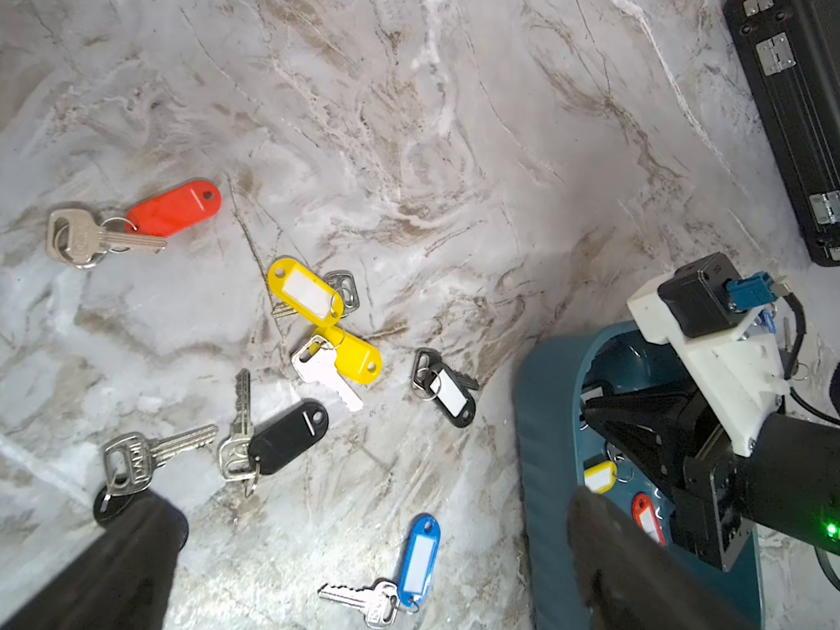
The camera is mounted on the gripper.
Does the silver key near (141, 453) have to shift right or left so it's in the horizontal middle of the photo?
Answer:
Right
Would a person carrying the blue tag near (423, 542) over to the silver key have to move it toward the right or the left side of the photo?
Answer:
Left
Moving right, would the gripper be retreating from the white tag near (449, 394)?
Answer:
No
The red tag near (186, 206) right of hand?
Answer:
No
